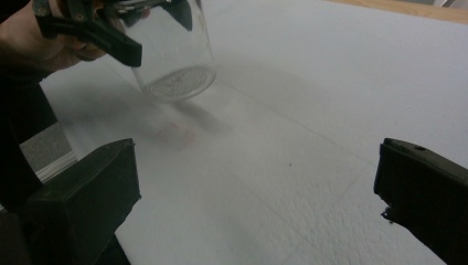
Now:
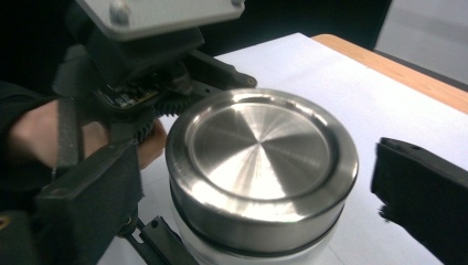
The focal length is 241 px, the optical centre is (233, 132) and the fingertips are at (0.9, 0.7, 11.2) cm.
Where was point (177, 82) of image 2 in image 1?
out of view
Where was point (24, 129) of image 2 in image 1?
[2, 33]
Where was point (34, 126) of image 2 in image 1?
[9, 26]
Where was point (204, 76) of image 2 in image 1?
out of view
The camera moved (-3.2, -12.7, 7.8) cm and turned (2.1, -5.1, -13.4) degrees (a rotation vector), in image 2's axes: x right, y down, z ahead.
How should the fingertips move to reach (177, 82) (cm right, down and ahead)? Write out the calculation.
Match in image 1: out of view, so can't triangulate
Depth ≈ 12.5 cm
Right of the camera = (x - centre x) * depth / focal length = (177 - 233) * 12.5 / 241 = -2.9 cm
Down from the camera = (y - centre y) * depth / focal length = (82 - 132) * 12.5 / 241 = -2.6 cm
Offset = (right, down, depth) - fingertips = (-2.9, -2.6, 12.5) - (0.9, 0.7, 11.2) = (-3.8, -3.3, 1.3) cm
Between the fingers? no
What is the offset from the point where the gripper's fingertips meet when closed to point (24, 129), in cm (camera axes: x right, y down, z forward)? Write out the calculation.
Match in image 1: (2, 33)
Lens distortion: small
Without the rotation = (2, 33) rotated by (-2.1, 5.1, 13.4) degrees = (68, 6)
Parallax in y = 6 - 129 = -123 px
Pixels from centre = 6 - 132 = -126 px
Depth = (focal length * move down - pixels from centre * move ahead) / parallax = (241 * (-12.7) - (-126) * 7.8) / (-123) = (-3060.7 - (-982.8)) / (-123) = -2077.9 / (-123) = 16.9 cm
Right of the camera = (x - centre x) * depth / focal length = (24 - 233) * 16.9 / 241 = -14.7 cm
Down from the camera = (y - centre y) * depth / focal length = (129 - 132) * 16.9 / 241 = -0.2 cm
Offset = (right, down, depth) - fingertips = (-14.7, -0.2, 16.9) - (0.9, 0.7, 11.2) = (-15.6, -0.9, 5.7) cm
Between the fingers? no
